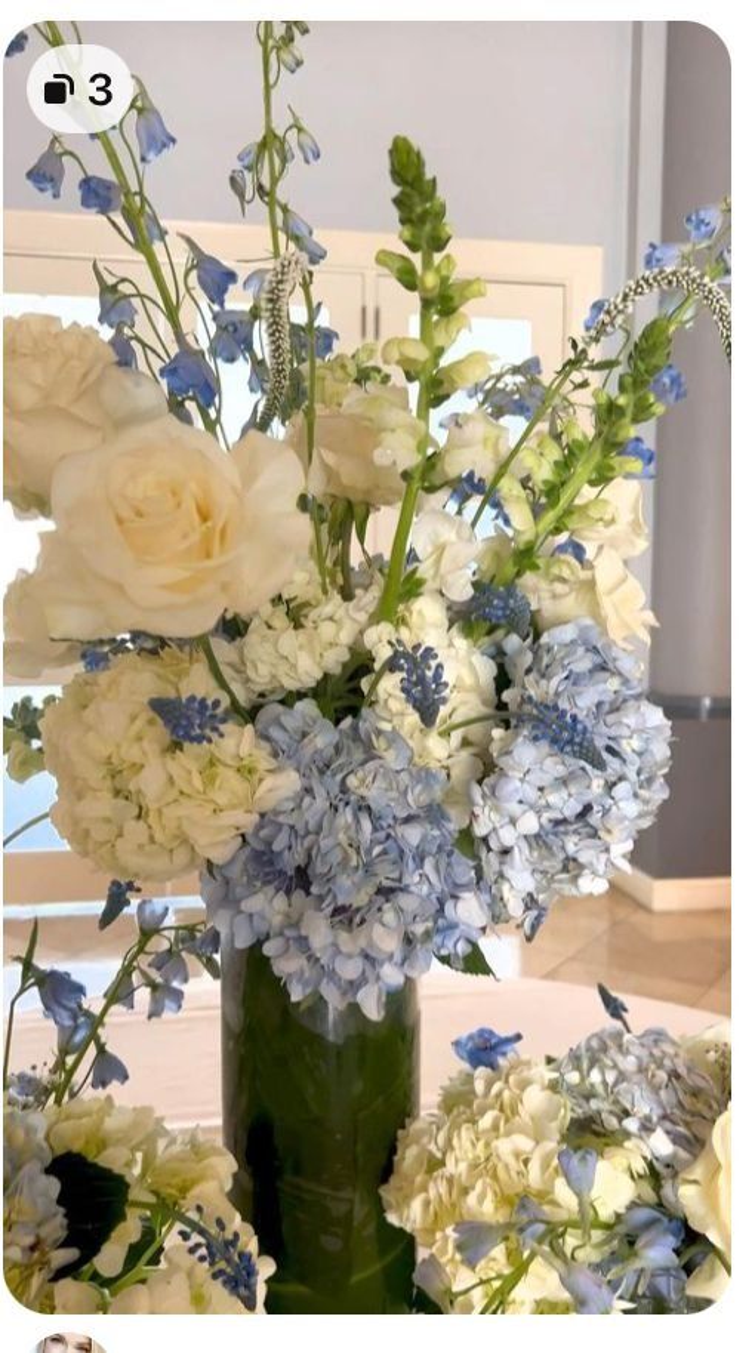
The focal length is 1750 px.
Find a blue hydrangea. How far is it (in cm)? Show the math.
Location: (348, 866)
Edge pixels: (310, 700), (369, 1017)
Size in pixels = sqrt((369 - 310)^2 + (1017 - 700)^2) = 322 px
Actual size: about 18.5 cm
Depth = focal length * actual size / size in pixels = 1750 * 18.5 / 322 = 100.5 cm
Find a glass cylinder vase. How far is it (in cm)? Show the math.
Location: (317, 1139)
Edge pixels: (258, 949), (347, 1313)
Size in pixels = sqrt((347 - 258)^2 + (1313 - 949)^2) = 375 px
Actual size: about 24.2 cm
Depth = focal length * actual size / size in pixels = 1750 * 24.2 / 375 = 112.9 cm
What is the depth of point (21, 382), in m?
0.98
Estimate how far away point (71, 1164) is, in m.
1.02
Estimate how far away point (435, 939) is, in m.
1.03
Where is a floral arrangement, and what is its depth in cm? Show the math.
Location: (575, 1177)
Edge pixels: (394, 1224), (729, 1133)
Size in pixels = sqrt((729 - 394)^2 + (1224 - 1133)^2) = 347 px
Actual size: about 20.1 cm
Depth = focal length * actual size / size in pixels = 1750 * 20.1 / 347 = 101.4 cm
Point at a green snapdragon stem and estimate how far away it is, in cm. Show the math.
Location: (418, 468)
Edge pixels: (391, 619), (430, 252)
Size in pixels = sqrt((430 - 391)^2 + (619 - 252)^2) = 369 px
Actual size: about 21.6 cm
Depth = focal length * actual size / size in pixels = 1750 * 21.6 / 369 = 102.4 cm
